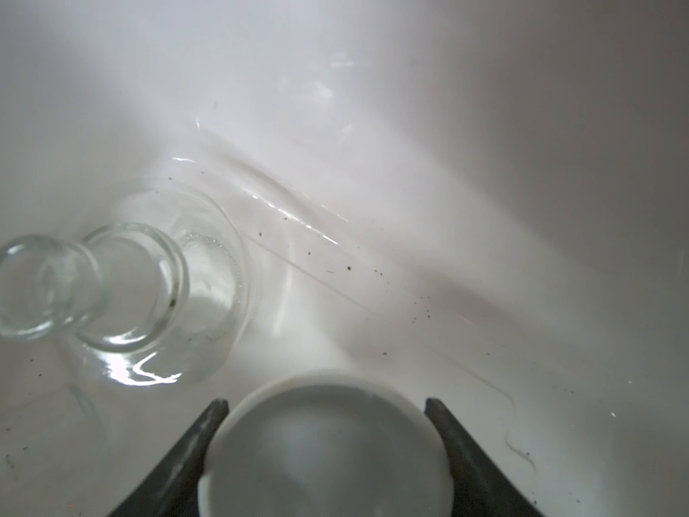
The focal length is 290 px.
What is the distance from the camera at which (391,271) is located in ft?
0.497

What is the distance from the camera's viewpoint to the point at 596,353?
6.05 inches

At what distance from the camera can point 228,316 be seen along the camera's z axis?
0.484ft

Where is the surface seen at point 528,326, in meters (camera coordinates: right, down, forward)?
(0.091, 0.032, 0.152)

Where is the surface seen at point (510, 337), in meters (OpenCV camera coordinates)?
(0.082, 0.037, 0.151)

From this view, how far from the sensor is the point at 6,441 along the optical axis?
139mm

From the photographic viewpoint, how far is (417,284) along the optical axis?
0.497ft

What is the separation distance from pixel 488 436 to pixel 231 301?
14.1cm

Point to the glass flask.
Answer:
(141, 291)

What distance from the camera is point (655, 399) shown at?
155 millimetres

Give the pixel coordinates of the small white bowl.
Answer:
(329,447)

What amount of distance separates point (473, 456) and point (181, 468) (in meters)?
0.069

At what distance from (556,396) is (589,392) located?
1.6cm

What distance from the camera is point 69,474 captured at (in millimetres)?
138

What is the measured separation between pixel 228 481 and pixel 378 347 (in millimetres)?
90

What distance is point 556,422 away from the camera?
0.490 feet
